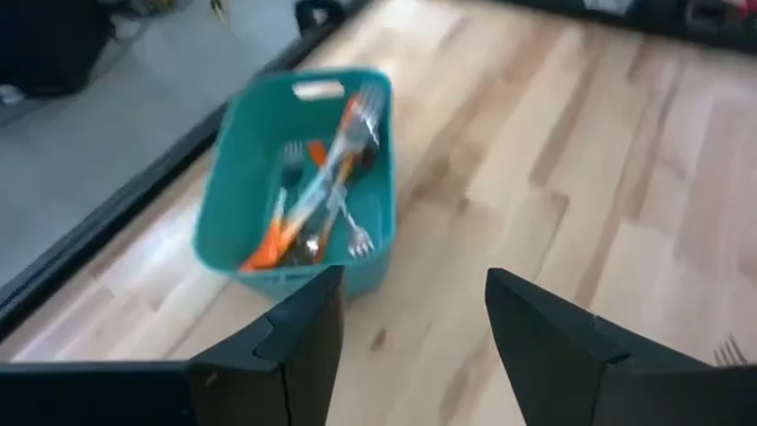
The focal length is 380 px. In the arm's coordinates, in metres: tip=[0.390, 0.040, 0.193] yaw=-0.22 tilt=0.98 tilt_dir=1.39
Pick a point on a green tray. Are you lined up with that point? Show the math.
Green tray: pixel (296, 166)
Spot straight below the gripper: (414, 409)
Offset right in the image ≈ -0.109 m
Offset up in the image ≈ 0.224 m
Image right, in the arm's axes = (cos(yaw), sin(yaw)) = (cos(-0.22), sin(-0.22)) = (0.976, -0.218)
Image up, in the arm's axes = (-sin(yaw), cos(yaw)) = (0.218, 0.976)
Move = offset right * image right + offset up * image up = -0.109 * (0.976, -0.218) + 0.224 * (0.218, 0.976) = (-0.058, 0.242) m
New position = tip + move = (0.390, 0.040) + (-0.058, 0.242) = (0.332, 0.282) m
Distance to move = sqrt((-0.058)^2 + 0.242^2) = 0.249 m
Lined up (within 0.02 m)? 0.249 >= 0.02, so no
